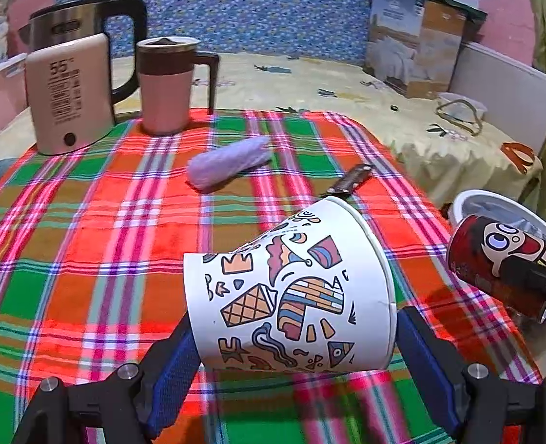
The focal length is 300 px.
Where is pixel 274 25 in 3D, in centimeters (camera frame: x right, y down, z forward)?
(-1.7, -97.4, 126.4)

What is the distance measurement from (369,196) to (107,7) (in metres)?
0.46

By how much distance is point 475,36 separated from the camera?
42.13 inches

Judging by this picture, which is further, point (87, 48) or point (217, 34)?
point (217, 34)

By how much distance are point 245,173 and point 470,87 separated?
142.4 cm

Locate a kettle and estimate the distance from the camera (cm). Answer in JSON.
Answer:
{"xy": [69, 88], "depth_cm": 30.9}

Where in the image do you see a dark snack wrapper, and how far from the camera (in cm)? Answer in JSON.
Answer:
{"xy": [352, 180], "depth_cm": 33.1}

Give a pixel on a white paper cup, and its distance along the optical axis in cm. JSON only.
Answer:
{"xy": [291, 293], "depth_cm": 10.5}

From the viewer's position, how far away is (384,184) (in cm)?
35.9

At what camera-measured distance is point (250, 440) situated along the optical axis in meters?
0.13

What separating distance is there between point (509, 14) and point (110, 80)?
1.61m

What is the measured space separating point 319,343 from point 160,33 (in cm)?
152.7

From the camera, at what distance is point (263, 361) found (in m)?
0.10

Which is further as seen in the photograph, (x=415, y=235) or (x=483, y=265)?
(x=415, y=235)

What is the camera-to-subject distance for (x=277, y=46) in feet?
4.41

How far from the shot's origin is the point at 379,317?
10.4 cm

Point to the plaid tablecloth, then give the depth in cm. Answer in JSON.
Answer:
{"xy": [79, 259], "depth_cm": 21.7}

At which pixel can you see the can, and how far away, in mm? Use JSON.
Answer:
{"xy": [493, 259], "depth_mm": 148}

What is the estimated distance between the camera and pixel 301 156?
388 mm

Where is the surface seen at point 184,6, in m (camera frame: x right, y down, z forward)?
(-0.447, -1.005, 1.101)

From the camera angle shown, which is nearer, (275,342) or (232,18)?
(275,342)

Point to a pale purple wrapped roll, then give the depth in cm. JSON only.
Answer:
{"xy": [230, 163], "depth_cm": 31.1}

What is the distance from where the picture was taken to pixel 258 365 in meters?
0.11
